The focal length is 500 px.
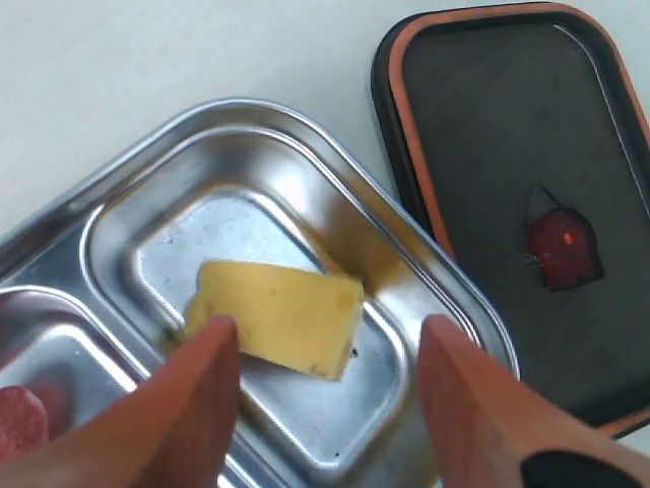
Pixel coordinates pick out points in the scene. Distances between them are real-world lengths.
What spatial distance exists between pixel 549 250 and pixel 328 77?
0.14 m

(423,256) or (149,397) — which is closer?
(149,397)

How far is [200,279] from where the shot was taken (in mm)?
202

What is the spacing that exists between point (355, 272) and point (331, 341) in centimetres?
4.2

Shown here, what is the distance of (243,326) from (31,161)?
0.346 feet

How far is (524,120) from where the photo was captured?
0.893ft

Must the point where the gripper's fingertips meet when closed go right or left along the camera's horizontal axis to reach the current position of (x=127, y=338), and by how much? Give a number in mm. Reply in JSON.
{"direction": "left", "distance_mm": 61}

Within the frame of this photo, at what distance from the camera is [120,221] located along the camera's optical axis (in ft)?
0.56

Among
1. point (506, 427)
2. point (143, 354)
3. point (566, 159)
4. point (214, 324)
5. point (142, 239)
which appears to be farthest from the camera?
point (566, 159)

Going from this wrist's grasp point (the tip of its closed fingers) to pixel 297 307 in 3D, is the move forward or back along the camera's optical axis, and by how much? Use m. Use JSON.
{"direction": "forward", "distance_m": 0.069}

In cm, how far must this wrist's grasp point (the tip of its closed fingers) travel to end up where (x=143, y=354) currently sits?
6.8

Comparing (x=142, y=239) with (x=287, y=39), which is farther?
(x=287, y=39)

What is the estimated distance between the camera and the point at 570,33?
0.29 metres

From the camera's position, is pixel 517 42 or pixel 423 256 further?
pixel 517 42

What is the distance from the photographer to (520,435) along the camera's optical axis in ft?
0.23

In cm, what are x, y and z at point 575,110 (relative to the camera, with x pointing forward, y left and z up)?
(28.3, -14.1, 6.3)

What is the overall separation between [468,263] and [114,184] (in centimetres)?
16.4

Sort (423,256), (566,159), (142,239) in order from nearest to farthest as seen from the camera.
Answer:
(423,256) < (142,239) < (566,159)

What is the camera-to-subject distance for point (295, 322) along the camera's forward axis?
0.611 feet

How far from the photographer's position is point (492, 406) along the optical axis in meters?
0.08

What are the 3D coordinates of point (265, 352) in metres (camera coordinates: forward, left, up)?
(0.185, 0.021, -0.048)

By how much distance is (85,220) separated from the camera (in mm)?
154

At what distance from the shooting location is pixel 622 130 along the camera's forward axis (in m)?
0.29

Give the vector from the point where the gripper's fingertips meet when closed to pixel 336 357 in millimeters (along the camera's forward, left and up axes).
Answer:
(58, -3, -16)

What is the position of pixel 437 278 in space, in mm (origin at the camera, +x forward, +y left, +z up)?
(177, -40, -20)

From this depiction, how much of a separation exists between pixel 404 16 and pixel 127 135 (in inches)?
6.09

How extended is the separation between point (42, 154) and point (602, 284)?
10.64 inches
